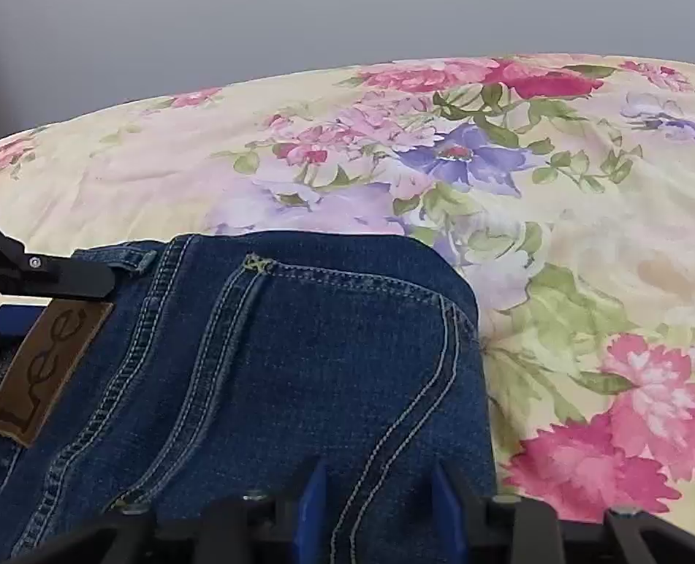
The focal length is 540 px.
1. depth of pixel [365, 13]
Give it in millimeters.
1568 mm
2. So how far away from us is pixel [159, 170] in this picture? Give it in millimeters.
485 mm
3. Say which is more distant from the camera: pixel [96, 163] or pixel [240, 89].
pixel [240, 89]
4. Check which of pixel [301, 112] and pixel [260, 542] is farther from the camera.
pixel [301, 112]
5. Work out how far pixel [260, 542] is from pixel [96, 163]. Give it in millimeters.
563 mm
6. Need depth of pixel [606, 230] from the camera. Give it in millimeters.
302 mm
